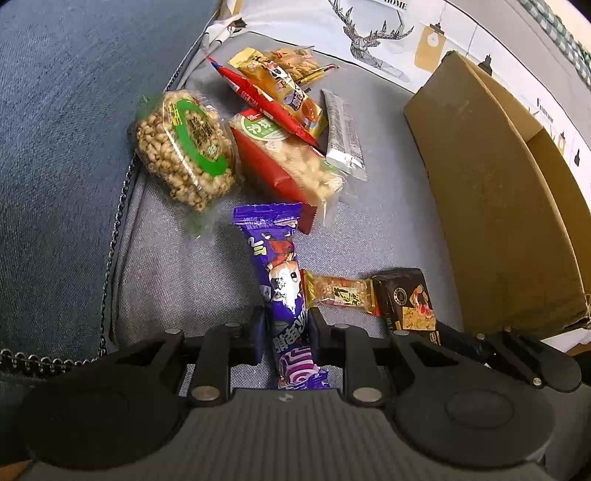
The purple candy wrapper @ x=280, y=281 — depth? Approximately 13.2 cm.
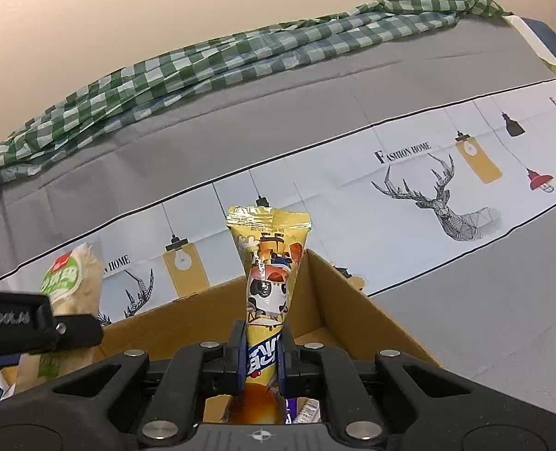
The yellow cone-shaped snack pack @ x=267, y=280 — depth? Approximately 12.9 cm.
